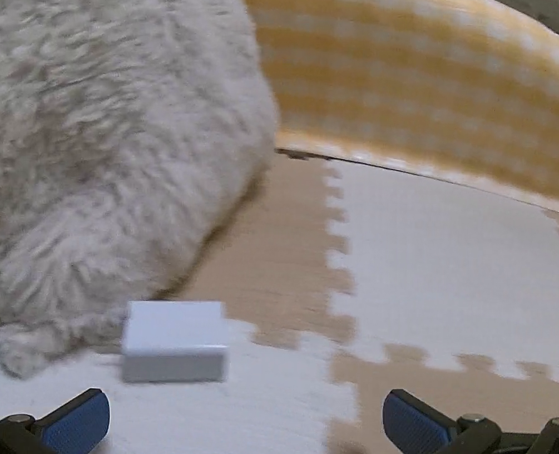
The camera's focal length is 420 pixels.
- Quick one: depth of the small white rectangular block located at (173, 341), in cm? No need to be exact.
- It's about 17 centimeters away.
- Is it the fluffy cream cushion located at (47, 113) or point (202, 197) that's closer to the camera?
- Pretty sure it's the fluffy cream cushion located at (47, 113).
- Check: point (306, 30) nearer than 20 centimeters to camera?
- No.
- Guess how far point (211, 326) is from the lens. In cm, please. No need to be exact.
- About 18 centimeters from the camera.
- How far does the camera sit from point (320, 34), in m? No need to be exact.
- 0.39 meters or so.
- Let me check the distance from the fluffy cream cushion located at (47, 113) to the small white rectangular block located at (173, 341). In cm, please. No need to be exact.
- Roughly 11 centimeters in a straight line.
